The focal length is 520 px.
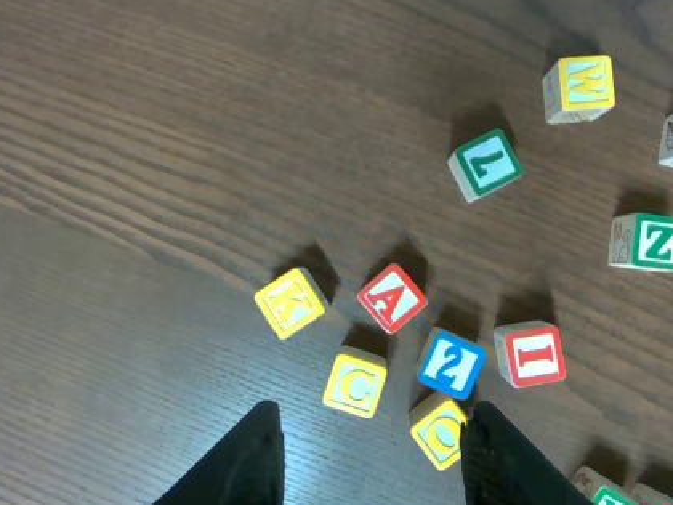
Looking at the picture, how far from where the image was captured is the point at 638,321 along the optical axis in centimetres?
30.7

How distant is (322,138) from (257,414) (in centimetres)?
25.6

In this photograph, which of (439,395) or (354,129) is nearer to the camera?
(439,395)

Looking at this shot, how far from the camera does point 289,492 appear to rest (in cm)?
32.2

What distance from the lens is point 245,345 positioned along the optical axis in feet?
1.069

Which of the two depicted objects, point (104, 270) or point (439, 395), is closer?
point (439, 395)

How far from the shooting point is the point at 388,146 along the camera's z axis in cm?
32.2

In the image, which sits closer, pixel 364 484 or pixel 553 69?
pixel 553 69

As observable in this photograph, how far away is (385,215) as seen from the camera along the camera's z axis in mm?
321

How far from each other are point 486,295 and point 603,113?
127 millimetres

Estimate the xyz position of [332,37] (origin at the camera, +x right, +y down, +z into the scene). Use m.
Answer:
(-0.002, -0.135, 0.326)

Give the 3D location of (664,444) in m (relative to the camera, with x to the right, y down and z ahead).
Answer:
(0.200, 0.117, 0.304)

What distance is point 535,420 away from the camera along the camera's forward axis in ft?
1.020

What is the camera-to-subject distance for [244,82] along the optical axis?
33.0 centimetres

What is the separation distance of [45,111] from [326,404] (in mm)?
254

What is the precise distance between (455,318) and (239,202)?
15.1 cm

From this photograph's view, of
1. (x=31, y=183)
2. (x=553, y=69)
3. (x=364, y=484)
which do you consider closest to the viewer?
(x=553, y=69)

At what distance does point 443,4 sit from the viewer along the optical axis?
321 mm

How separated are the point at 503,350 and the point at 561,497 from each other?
0.799 feet

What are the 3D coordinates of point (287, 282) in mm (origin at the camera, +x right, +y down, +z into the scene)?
(-27, 17, 294)

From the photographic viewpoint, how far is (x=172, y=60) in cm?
33.4

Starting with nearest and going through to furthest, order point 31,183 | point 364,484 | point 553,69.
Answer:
point 553,69, point 364,484, point 31,183

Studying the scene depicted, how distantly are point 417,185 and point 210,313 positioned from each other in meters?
0.150
